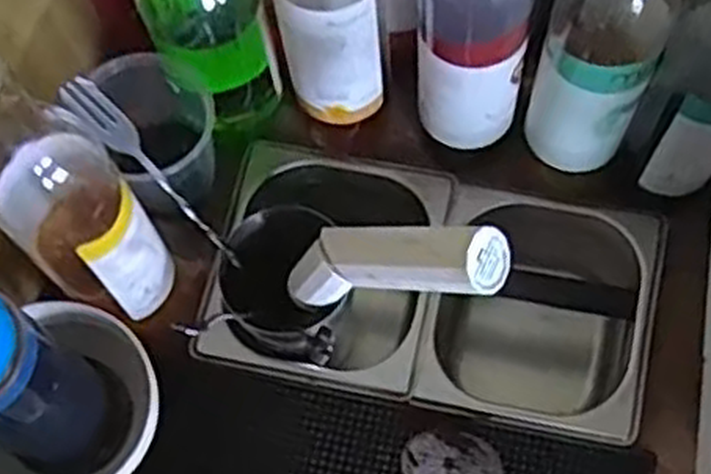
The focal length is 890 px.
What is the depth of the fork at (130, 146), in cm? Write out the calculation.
Opposite edges: (60, 88), (237, 260)
True size ≈ 14.5 cm
Size in the image = √((237 − 60)² + (260 − 88)²) = 247 px
Depth = focal length × true size / size in the image = 890 × 14.5 / 247 = 52.2 cm
